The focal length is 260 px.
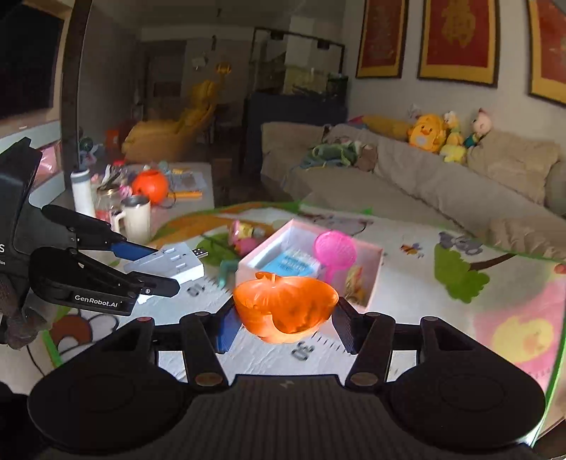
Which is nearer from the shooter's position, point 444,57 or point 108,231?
point 108,231

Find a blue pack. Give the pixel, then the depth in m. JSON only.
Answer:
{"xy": [290, 263], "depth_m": 0.440}

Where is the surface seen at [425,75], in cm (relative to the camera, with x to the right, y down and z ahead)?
(97.3, -115.3, 141.2)

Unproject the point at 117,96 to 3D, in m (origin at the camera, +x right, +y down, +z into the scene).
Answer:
(-2.944, -2.479, 3.393)

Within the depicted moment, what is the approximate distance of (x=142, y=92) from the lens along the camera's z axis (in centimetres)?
428.4

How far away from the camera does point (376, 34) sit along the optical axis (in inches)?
71.01

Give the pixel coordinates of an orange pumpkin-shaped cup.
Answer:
[284,306]

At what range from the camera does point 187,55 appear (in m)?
4.246

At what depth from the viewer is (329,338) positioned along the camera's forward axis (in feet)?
1.180

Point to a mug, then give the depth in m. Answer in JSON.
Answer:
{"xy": [136, 216], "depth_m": 0.635}

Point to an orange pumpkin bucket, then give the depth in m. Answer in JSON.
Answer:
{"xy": [150, 185], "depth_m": 0.883}

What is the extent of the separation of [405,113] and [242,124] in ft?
5.168

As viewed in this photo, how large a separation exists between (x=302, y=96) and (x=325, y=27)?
1687mm

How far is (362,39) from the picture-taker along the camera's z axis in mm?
2017

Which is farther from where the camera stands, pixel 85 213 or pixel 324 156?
pixel 324 156

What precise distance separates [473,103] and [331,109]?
4.947ft

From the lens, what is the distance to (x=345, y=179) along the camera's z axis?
1476mm

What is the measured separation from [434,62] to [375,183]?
102.6 cm

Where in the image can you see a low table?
[201,204]

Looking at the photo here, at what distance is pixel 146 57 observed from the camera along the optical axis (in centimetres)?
394.2

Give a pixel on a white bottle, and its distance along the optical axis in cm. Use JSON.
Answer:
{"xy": [82, 193], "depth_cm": 60.0}

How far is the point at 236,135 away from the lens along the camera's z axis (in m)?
3.975

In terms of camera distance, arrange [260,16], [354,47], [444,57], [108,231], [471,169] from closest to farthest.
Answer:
[108,231], [471,169], [444,57], [354,47], [260,16]
